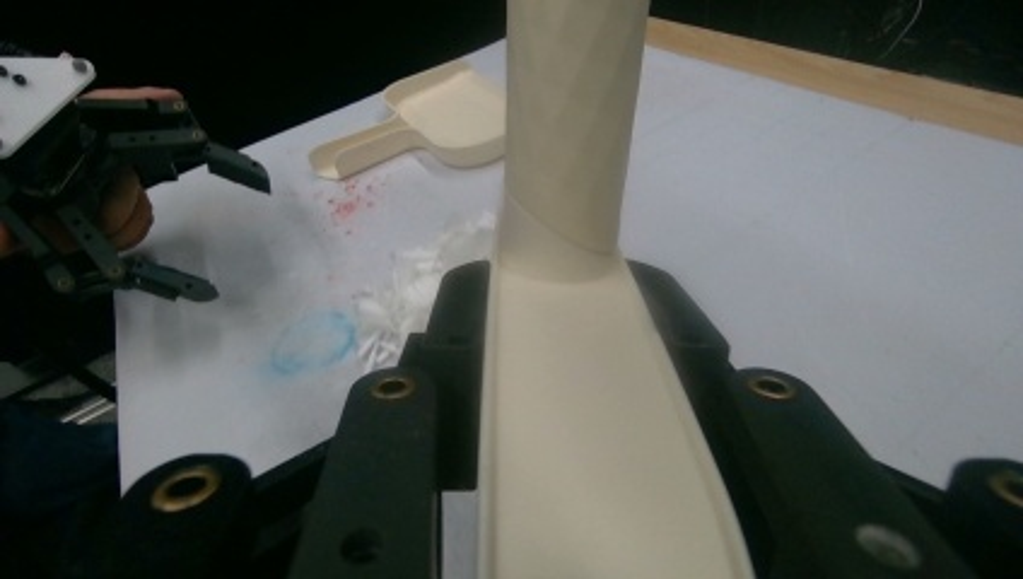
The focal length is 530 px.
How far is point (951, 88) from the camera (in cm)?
39.6
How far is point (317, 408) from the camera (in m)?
0.257
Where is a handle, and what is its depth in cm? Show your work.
Pixel: (351, 153)
Edge pixels: (315, 168), (411, 128)
Apparent span = sqrt((411 - 315)**2 + (168 - 128)**2) = 104 px
Physical span ~ 8.4 cm
Distance = focal length * physical span / apparent span = 530 * 8.4 / 104 = 42.8 cm
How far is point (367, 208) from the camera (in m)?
0.379
